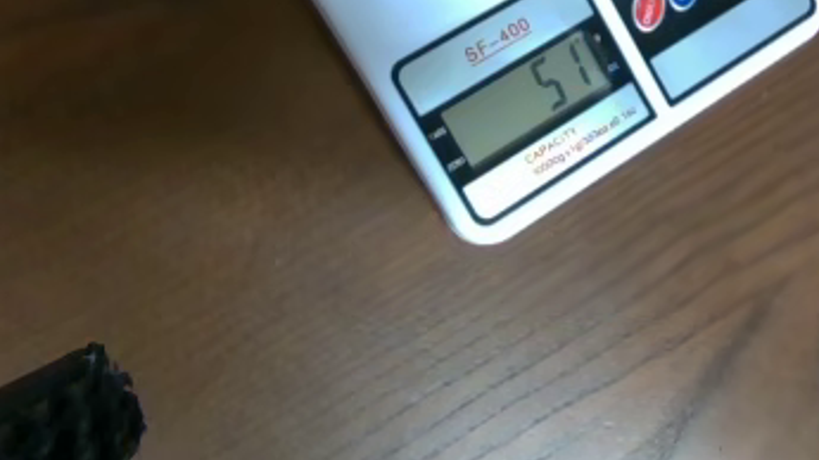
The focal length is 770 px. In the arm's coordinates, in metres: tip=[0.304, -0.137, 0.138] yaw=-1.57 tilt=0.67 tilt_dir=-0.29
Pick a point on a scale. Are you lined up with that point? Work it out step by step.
Scale: at (559, 5)
Spot straight below the gripper: (401, 328)
Error right in the picture ~ 0.044 m
Error up in the picture ~ 0.098 m
Picture right, in the arm's axes = (cos(yaw), sin(yaw)) = (cos(-1.57), sin(-1.57)) = (0.001, -1.000)
Picture up, in the arm's axes = (-sin(yaw), cos(yaw)) = (1.000, 0.001)
Move = error right * picture right + error up * picture up = 0.044 * (0.001, -1.000) + 0.098 * (1.000, 0.001) = (0.098, -0.044) m
Goal = tip + move = (0.304, -0.137) + (0.098, -0.044) = (0.402, -0.181) m
Length of the move = sqrt(0.098**2 + (-0.044)**2) = 0.107 m
Lined up (within 0.02 m)? 0.107 >= 0.02, so no
